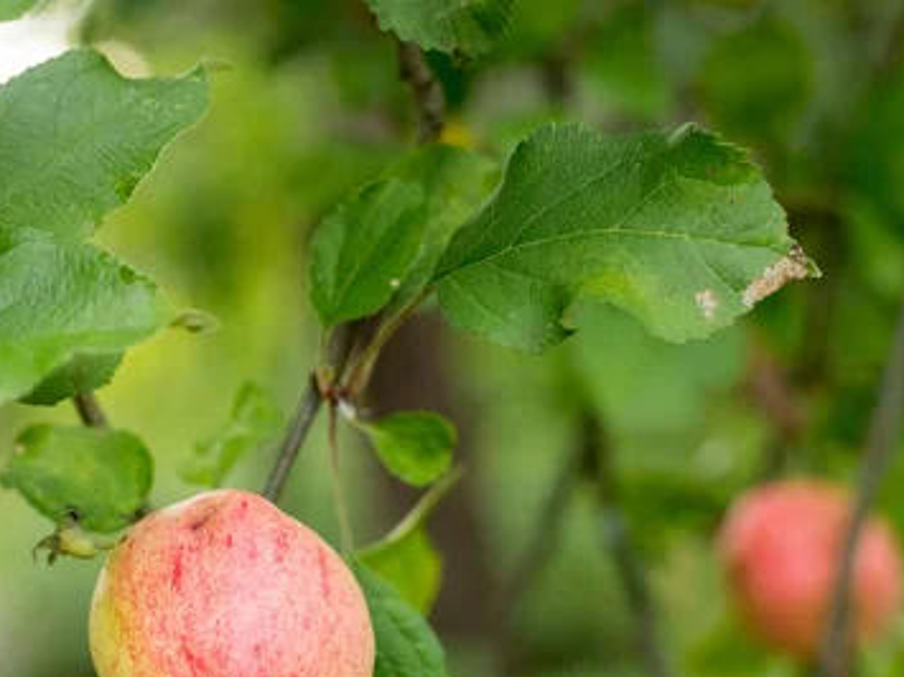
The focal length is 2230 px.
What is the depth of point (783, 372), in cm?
107.5
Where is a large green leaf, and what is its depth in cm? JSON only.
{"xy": [617, 237], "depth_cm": 51.4}
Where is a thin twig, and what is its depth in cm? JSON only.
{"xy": [864, 502], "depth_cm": 86.8}
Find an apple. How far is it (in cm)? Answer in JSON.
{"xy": [233, 640], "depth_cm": 50.5}
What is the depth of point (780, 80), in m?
0.91
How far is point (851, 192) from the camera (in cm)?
94.3
